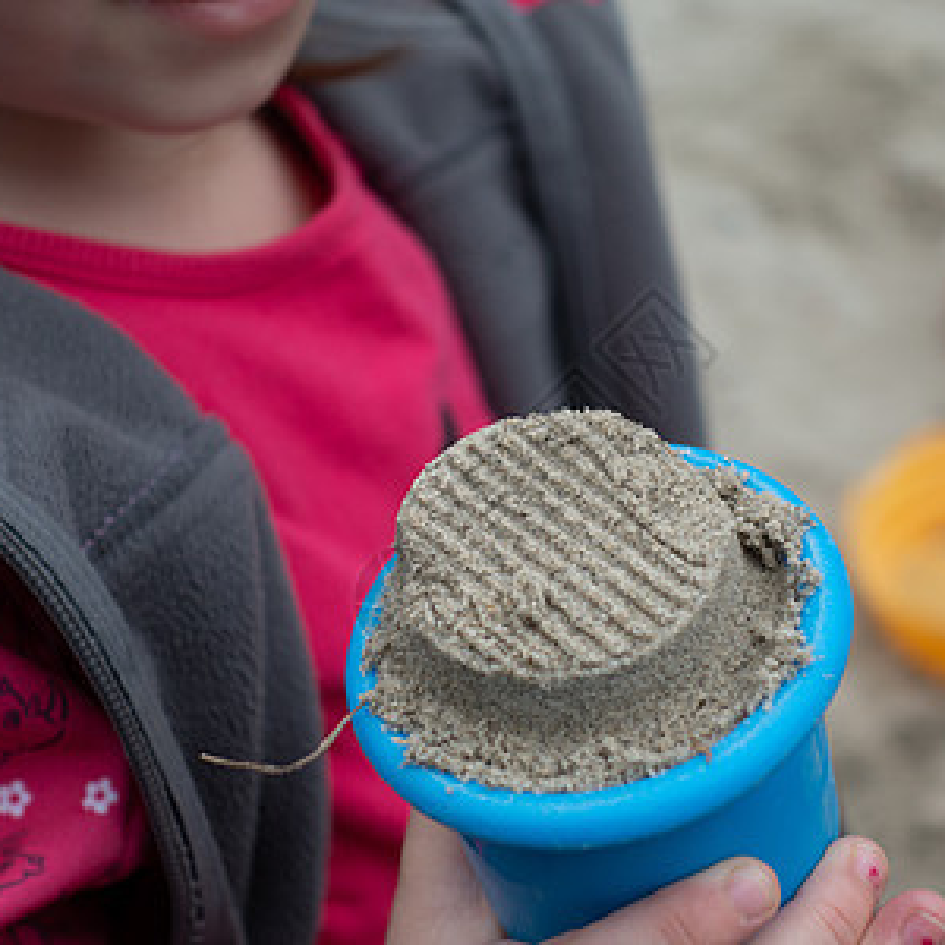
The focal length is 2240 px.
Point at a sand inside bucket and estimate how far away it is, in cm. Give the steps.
Location: (581, 606)
Opposite edges: (363, 656), (801, 559)
Apparent span = sqrt((801 - 363)**2 + (656 - 559)**2) = 449 px
Real span ~ 7.7 cm
Distance = focal length * real span / apparent span = 2240 * 7.7 / 449 = 38.4 cm
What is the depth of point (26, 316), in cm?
44.9
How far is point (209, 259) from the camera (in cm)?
48.5
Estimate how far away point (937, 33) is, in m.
1.134
